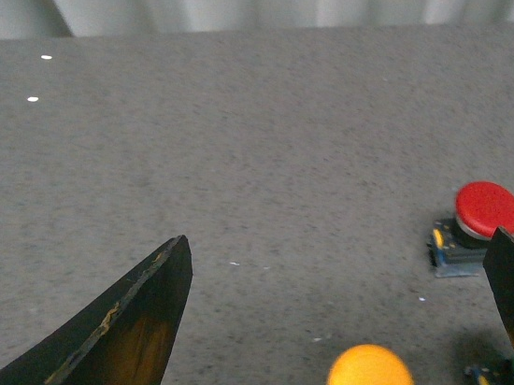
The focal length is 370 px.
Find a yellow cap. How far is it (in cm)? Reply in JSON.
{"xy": [366, 363], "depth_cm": 16.7}
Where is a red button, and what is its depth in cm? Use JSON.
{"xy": [487, 206], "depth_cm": 21.9}
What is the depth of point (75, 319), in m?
0.068
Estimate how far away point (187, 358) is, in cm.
23.8
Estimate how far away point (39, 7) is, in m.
0.475
